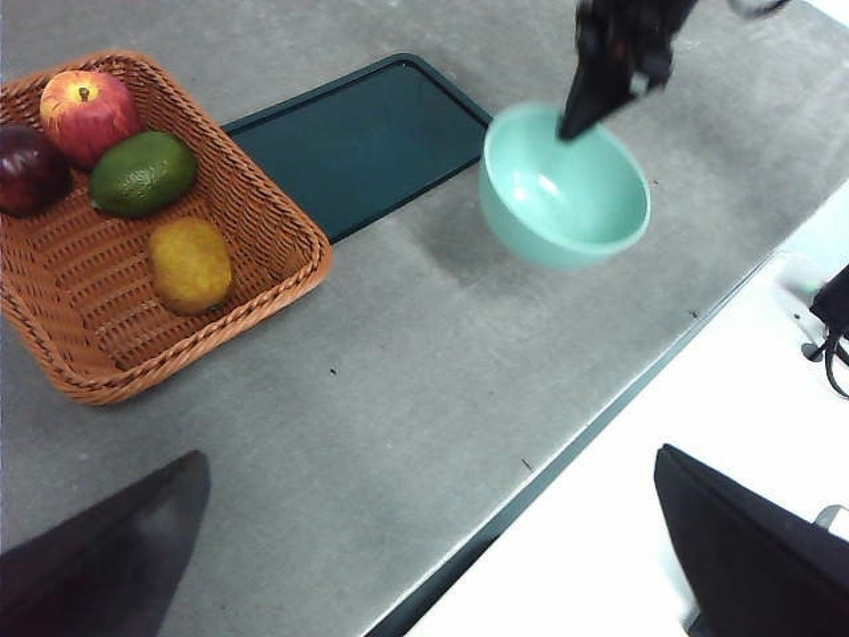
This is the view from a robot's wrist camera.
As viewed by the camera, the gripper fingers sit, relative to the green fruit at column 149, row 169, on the right.
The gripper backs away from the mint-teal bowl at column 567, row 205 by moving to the left.
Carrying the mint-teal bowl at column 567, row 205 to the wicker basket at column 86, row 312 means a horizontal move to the left in the frame.
